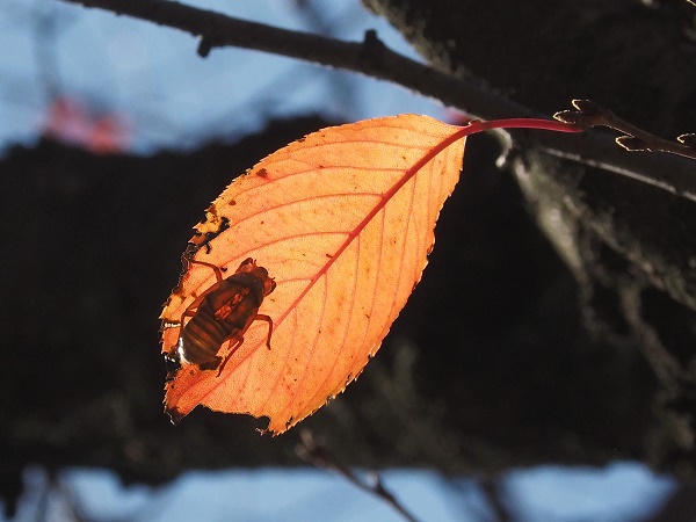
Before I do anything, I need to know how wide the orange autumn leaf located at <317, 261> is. 4.7 centimeters
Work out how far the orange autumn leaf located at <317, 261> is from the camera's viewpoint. 26.9 centimeters
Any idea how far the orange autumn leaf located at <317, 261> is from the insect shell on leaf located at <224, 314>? 2.3 centimeters
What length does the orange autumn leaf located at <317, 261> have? 8.5 centimeters
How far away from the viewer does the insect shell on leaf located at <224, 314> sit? 26.8 centimeters
